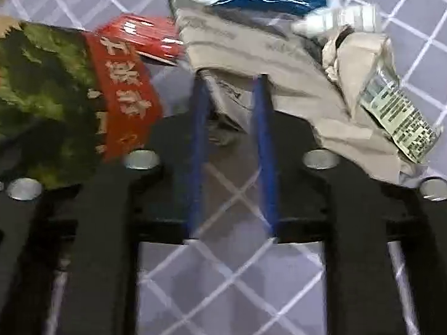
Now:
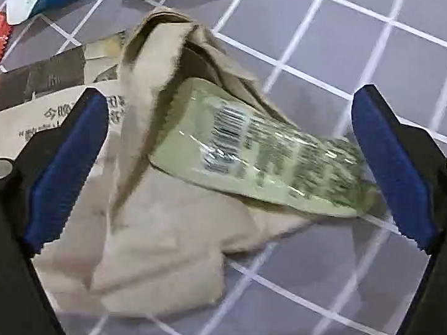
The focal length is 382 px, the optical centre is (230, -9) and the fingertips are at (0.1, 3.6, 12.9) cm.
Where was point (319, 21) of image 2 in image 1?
[426, 58]
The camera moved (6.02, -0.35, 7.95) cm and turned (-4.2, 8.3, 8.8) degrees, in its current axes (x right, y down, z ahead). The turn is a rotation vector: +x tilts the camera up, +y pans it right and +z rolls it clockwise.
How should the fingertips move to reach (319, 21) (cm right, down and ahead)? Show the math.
In image 1: (426, 58)
Lens distortion: too large to triangulate
Depth by eye ~ 15.9 cm
Right of the camera = (x - centre x) * depth / focal length = (319 - 230) * 15.9 / 382 = 3.7 cm
Down from the camera = (y - centre y) * depth / focal length = (21 - (-9)) * 15.9 / 382 = 1.2 cm
From the fingertips = (right, down, depth) - fingertips = (3.7, 1.2, 15.9) - (0.1, 3.6, 12.9) = (3.6, -2.4, 3.0) cm
Between the fingers? no
